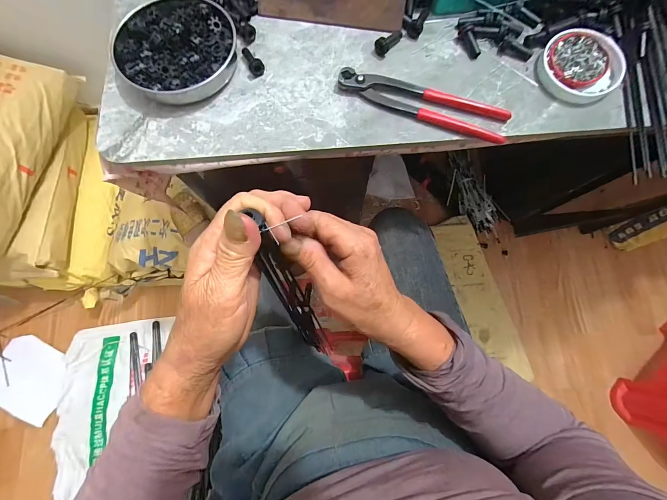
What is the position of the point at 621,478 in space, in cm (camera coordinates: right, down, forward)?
(19.6, 15.5, 20.6)

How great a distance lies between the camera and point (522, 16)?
0.382 meters

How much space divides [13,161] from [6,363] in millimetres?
763

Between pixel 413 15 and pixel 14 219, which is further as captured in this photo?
pixel 14 219

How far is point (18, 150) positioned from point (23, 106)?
130mm

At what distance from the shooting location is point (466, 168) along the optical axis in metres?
1.146

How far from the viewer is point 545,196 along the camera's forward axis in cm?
92.1

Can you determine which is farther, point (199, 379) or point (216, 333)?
point (199, 379)

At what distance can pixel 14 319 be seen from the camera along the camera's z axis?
1.118 meters

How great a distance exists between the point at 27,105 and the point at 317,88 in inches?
37.47

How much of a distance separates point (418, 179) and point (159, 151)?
0.987 metres

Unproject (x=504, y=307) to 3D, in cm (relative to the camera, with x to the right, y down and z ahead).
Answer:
(57.8, 19.7, 102.9)

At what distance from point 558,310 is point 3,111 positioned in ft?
5.996

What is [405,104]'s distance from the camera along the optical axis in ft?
1.176

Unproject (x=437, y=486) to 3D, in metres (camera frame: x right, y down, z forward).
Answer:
(0.074, 0.169, 0.217)

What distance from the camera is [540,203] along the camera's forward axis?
0.951m

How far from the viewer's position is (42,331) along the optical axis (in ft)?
3.602

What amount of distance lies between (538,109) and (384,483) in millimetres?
419

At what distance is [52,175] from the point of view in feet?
2.928

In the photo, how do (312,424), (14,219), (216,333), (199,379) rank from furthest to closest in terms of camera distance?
(14,219) → (312,424) → (199,379) → (216,333)

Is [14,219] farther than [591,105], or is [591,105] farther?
[14,219]

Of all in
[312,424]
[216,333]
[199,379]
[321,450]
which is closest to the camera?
[216,333]

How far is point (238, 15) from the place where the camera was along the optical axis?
1.278ft
